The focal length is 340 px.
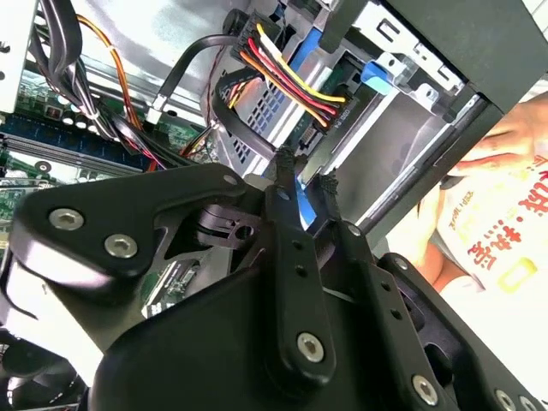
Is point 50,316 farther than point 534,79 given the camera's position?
No

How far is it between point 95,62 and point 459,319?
0.288 metres

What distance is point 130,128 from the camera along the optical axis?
235 mm

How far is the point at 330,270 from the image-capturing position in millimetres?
114

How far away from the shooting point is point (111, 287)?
0.065 metres

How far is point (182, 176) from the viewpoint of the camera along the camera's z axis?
99mm

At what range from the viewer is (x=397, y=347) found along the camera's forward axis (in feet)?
0.236

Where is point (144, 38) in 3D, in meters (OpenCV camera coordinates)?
(-0.100, -0.130, 0.263)

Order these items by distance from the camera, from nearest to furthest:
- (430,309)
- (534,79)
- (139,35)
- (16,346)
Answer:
(430,309) → (534,79) → (139,35) → (16,346)

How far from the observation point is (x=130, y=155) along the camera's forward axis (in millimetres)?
285

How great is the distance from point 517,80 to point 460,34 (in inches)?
2.23

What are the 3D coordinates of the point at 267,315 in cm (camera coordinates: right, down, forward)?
(-0.1, 2.4, 7.2)

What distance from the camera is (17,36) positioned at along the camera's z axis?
0.353 feet

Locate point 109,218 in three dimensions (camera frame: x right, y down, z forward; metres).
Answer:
(-0.035, 0.003, 0.073)

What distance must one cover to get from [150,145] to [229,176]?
0.512 feet

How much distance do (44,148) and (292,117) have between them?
190mm

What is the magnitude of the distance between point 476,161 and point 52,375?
1.652 ft

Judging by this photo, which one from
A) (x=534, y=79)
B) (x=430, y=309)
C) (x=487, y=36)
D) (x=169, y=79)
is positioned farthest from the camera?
(x=169, y=79)

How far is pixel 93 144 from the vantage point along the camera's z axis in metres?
0.272

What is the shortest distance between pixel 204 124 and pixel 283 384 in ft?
0.950

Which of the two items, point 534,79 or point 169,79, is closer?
point 534,79

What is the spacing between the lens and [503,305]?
58.4 centimetres

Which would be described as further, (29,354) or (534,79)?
(29,354)
